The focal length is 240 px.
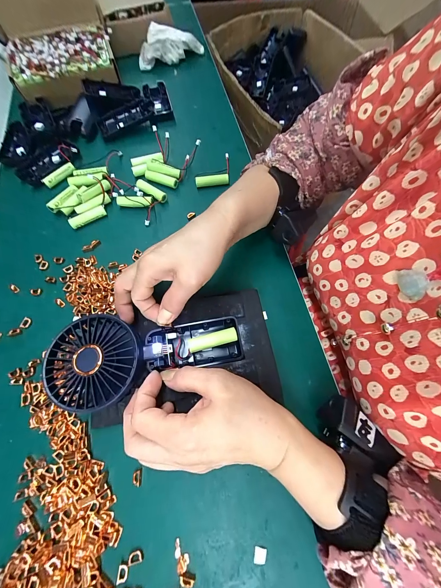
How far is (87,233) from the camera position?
0.334m

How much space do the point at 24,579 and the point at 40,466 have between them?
0.079 meters

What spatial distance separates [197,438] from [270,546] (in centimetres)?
14.0

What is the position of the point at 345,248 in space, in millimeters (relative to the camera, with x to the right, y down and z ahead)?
(125, -46, 236)

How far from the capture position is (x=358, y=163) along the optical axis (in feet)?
0.880

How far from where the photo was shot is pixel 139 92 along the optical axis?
0.422m

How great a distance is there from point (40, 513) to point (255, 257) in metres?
0.331

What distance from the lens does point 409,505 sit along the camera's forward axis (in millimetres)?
166

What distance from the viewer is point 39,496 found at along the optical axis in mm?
219

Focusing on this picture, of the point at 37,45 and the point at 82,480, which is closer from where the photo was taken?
the point at 82,480

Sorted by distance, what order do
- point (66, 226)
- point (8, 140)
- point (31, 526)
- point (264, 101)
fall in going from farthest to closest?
point (264, 101)
point (8, 140)
point (66, 226)
point (31, 526)

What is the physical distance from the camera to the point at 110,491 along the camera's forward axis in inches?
8.68

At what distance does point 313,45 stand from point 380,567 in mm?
981

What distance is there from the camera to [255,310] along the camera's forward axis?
0.880 feet

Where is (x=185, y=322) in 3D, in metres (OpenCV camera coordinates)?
(-0.037, 0.030, 0.250)

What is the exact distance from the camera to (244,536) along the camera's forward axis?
0.209 meters

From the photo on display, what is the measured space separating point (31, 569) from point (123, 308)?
0.232 meters

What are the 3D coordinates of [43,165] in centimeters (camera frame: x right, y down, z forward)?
(-28.9, -21.0, 38.5)

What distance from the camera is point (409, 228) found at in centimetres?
18.4

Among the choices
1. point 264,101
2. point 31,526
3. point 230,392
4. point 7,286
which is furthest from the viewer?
point 264,101

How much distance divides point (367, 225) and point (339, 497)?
8.68 inches

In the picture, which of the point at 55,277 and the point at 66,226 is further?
the point at 66,226
